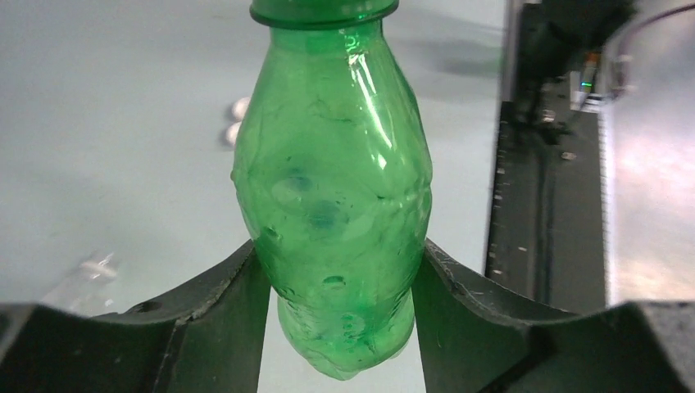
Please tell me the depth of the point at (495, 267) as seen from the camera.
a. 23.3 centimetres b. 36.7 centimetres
b
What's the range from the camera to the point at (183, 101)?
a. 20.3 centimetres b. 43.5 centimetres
b
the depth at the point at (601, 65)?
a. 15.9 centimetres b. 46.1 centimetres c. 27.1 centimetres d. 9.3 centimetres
b
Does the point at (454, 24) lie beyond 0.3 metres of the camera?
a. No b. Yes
b
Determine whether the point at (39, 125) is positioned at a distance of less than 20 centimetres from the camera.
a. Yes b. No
b
